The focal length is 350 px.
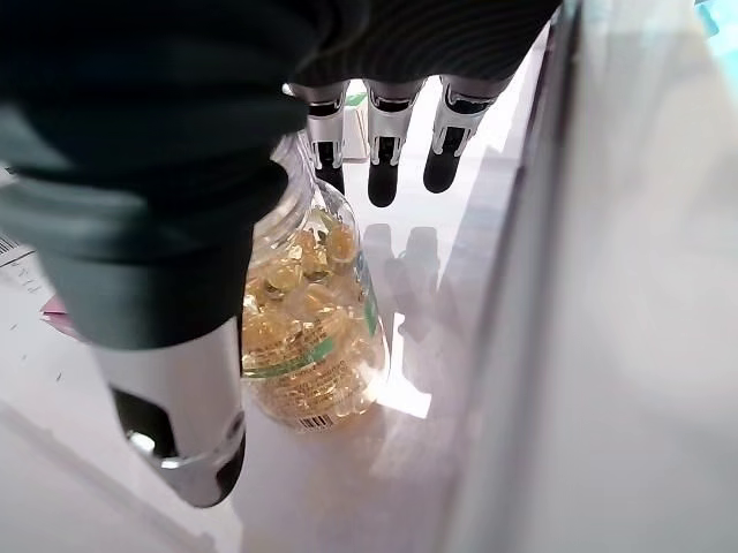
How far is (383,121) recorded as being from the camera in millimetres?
134

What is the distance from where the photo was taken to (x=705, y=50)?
27.6 centimetres

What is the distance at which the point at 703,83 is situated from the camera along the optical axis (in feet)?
0.936

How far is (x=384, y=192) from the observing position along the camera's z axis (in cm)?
16.8

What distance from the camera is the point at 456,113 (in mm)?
126

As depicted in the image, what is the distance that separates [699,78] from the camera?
0.932 feet

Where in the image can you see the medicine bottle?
(307, 333)
